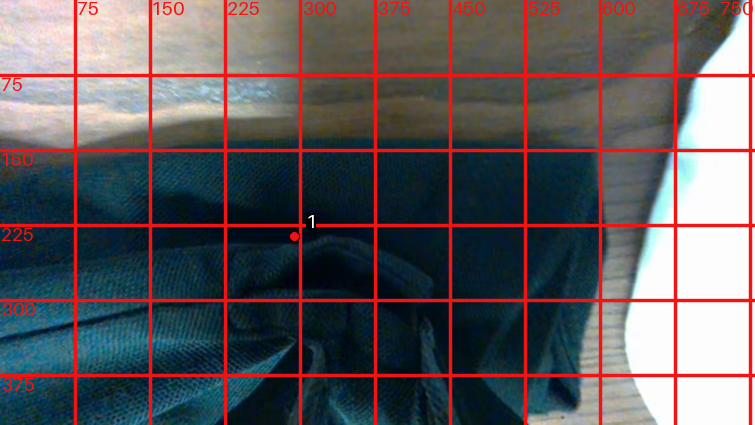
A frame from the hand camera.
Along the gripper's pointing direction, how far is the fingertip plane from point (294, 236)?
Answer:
Around 1.4 centimeters forward.
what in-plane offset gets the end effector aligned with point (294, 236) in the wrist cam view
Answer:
It needs 2.0 centimeters to the left and 2.4 centimeters up.
